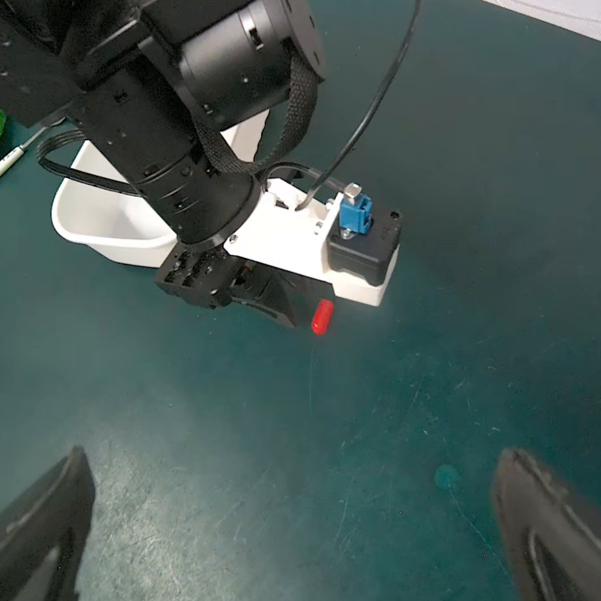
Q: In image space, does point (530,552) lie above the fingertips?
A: No.
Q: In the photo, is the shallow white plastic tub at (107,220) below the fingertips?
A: No.
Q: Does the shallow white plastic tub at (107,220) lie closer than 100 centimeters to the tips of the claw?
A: Yes.
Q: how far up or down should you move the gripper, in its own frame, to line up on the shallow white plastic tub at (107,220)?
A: Down 9.3 centimeters.
